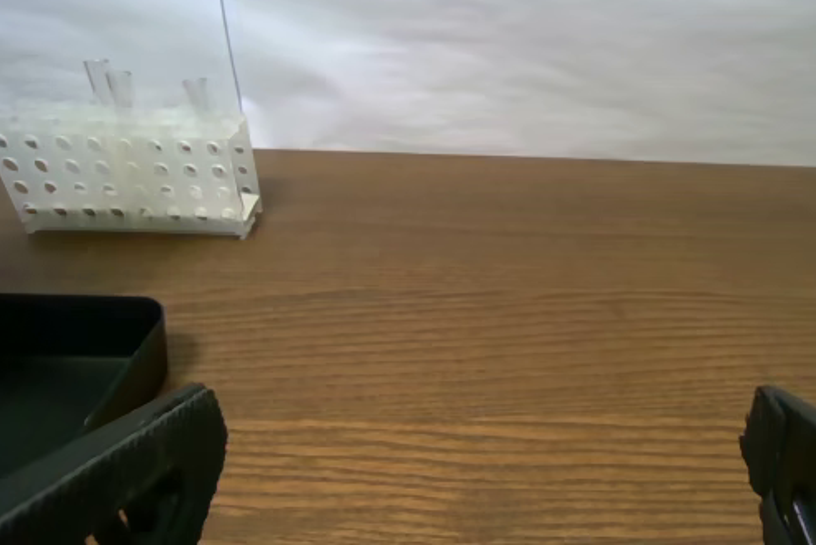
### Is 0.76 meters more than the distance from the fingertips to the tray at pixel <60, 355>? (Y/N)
Y

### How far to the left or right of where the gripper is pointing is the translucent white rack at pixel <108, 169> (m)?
Should be 0.308 meters left.

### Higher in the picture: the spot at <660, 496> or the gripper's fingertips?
In the picture, the gripper's fingertips appear higher than the spot at <660, 496>.

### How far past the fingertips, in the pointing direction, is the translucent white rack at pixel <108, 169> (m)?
0.291 meters.

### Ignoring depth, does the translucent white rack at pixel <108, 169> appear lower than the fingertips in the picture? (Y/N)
N.

